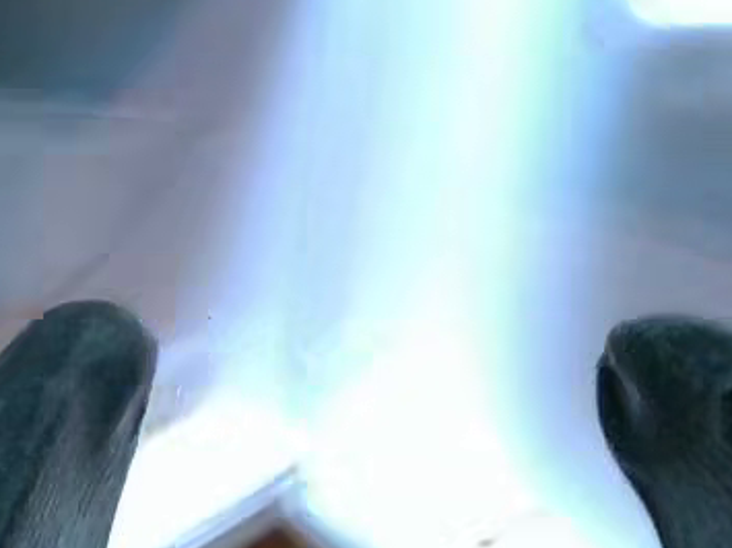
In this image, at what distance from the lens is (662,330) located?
0.09 m

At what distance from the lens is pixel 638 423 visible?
94mm

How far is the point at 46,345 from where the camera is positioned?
8.2 cm

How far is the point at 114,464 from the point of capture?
3.52 inches

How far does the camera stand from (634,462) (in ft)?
0.32

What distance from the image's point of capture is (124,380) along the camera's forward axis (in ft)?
0.30

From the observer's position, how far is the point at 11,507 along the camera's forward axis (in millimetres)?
60

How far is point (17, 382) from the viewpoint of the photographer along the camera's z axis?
74mm

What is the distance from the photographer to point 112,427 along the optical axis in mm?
87
